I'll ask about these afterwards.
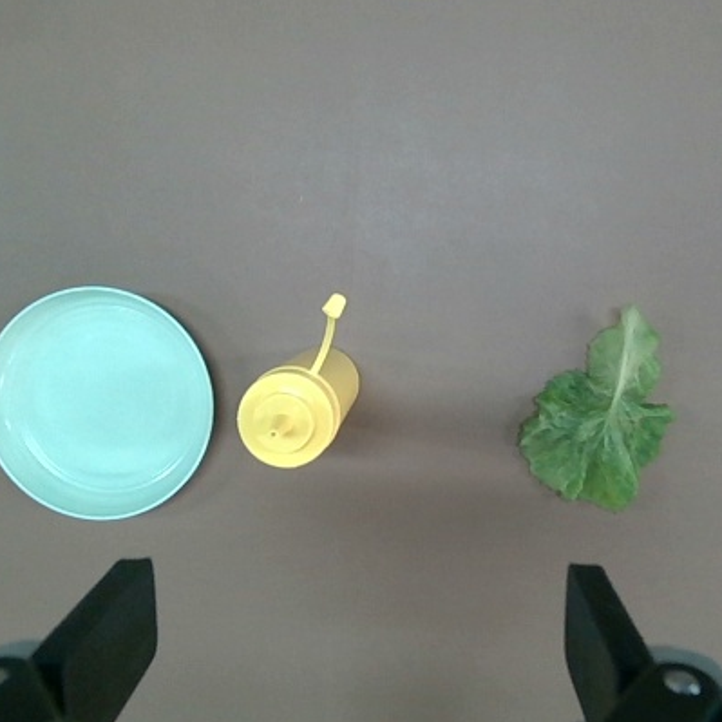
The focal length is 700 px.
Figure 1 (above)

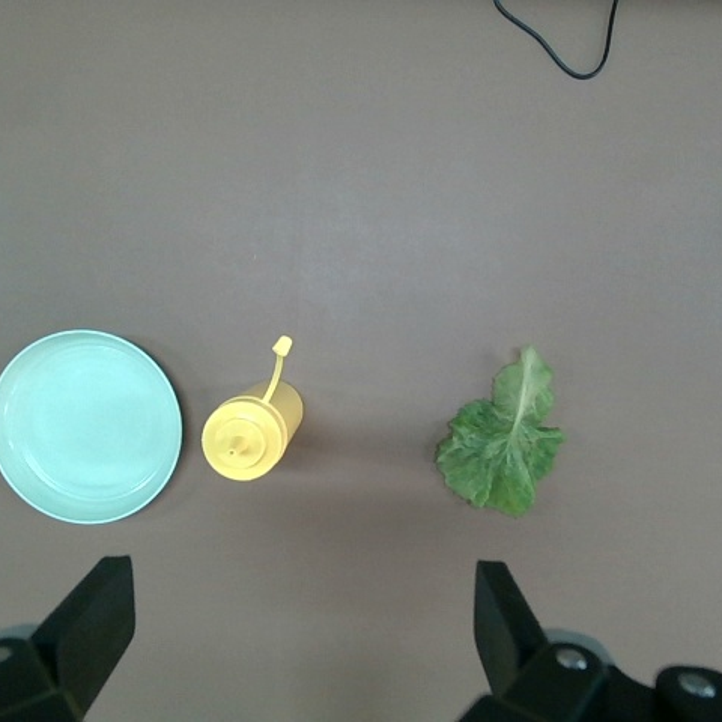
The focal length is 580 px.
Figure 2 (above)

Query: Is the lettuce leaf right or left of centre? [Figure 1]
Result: right
